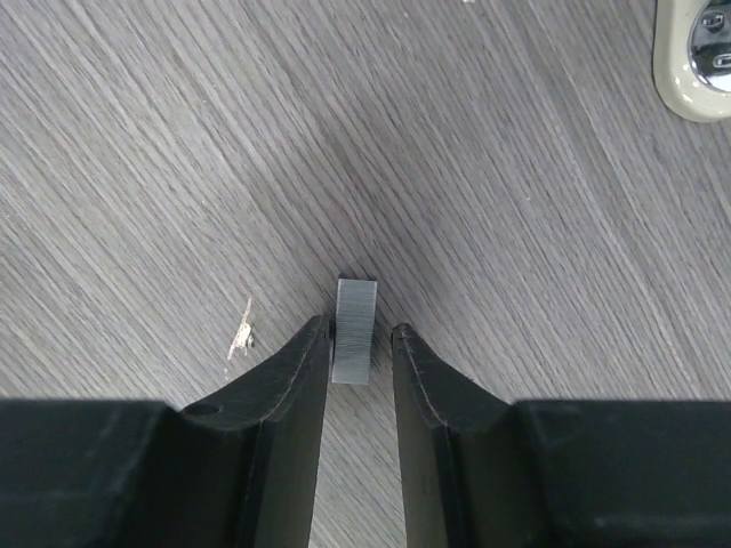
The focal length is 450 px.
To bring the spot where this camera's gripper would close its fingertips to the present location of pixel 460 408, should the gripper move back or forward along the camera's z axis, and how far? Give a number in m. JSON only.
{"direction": "back", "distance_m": 0.074}

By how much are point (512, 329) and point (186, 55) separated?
0.439 ft

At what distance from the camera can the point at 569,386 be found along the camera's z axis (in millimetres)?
158

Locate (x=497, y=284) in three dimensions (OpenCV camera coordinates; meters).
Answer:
(0.043, 0.004, 0.149)

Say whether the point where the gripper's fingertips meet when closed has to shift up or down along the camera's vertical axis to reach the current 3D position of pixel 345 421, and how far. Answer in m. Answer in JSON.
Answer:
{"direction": "down", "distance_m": 0.035}

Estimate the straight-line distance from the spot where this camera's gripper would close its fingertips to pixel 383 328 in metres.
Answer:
0.008

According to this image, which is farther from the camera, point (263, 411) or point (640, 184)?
point (640, 184)

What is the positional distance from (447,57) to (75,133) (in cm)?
11.4

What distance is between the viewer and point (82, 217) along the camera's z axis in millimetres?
140

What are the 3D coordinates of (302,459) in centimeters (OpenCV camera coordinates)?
(-1.3, 3.7, 8.9)

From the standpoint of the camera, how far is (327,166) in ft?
0.454

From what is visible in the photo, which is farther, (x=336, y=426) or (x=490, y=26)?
(x=336, y=426)

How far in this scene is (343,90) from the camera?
0.437 ft

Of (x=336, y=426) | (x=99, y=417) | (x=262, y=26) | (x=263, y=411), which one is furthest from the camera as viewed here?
(x=336, y=426)

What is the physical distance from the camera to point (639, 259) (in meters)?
0.148

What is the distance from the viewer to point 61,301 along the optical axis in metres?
0.146

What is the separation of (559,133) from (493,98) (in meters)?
0.023

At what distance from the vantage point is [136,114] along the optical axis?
133 millimetres

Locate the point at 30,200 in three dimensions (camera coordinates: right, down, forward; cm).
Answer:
(-10.6, -2.3, 13.8)

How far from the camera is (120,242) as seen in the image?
0.142 m

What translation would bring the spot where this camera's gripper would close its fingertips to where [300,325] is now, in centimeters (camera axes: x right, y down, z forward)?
(-1.9, 0.0, 0.1)

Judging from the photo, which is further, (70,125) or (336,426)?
(336,426)

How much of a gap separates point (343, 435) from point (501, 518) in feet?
0.413

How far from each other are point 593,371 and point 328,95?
0.129m

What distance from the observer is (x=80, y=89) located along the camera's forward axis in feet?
0.431

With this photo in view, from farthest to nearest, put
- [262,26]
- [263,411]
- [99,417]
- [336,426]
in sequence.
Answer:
[336,426]
[262,26]
[263,411]
[99,417]

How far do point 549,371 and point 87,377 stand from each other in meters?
0.161
